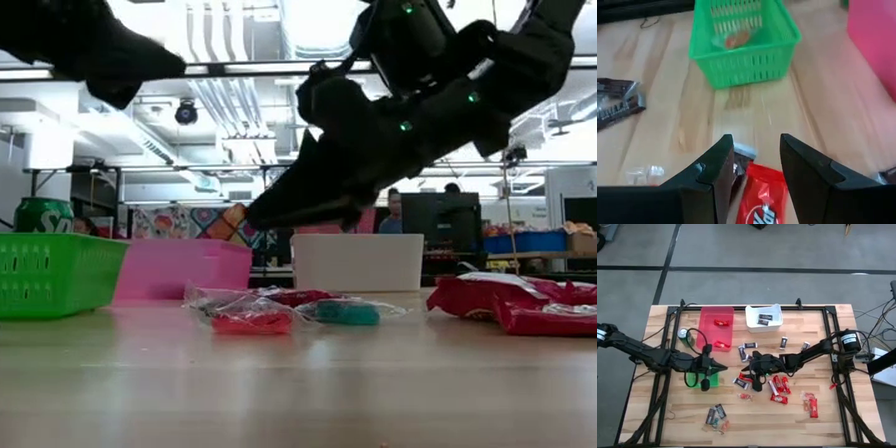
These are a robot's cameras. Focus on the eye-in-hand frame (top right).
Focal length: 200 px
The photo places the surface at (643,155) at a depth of 0.194 metres.
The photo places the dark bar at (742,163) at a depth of 0.170 metres.
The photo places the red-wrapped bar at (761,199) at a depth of 0.145 metres.
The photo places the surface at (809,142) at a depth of 0.185 metres.
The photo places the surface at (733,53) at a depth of 0.196 metres.
